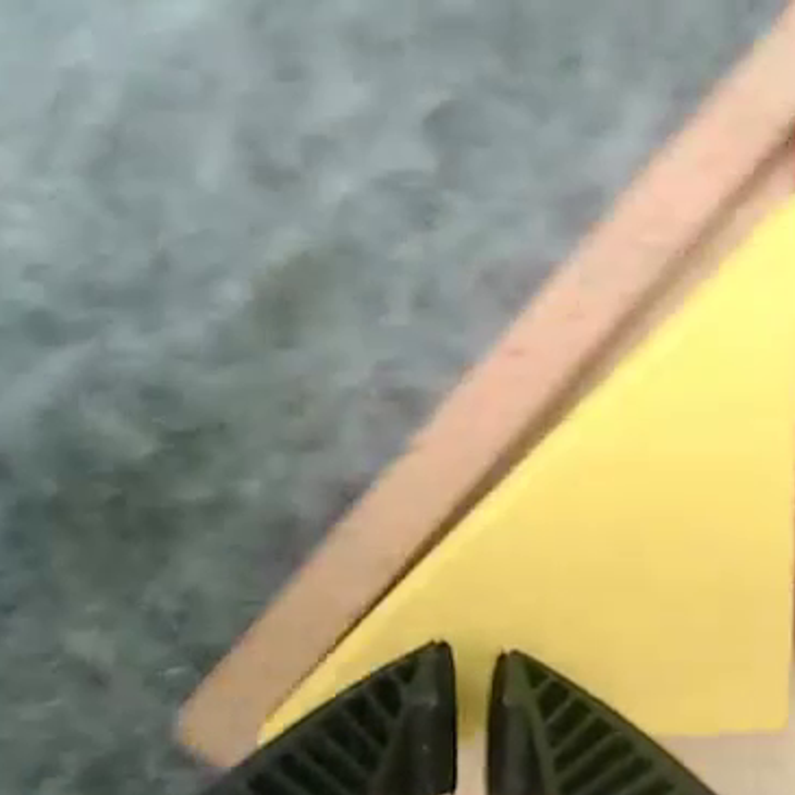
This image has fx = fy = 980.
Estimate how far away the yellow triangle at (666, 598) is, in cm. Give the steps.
Actual size ~ 4.9 cm
Edge pixels: (523, 458), (786, 715)
Size in the image = sqrt((786 - 523)**2 + (715 - 458)**2) = 368 px
Distance = focal length * actual size / size in the image = 980 * 4.9 / 368 = 13.0 cm
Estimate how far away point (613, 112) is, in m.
0.133
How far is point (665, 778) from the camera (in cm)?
10.1
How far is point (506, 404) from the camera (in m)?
0.131
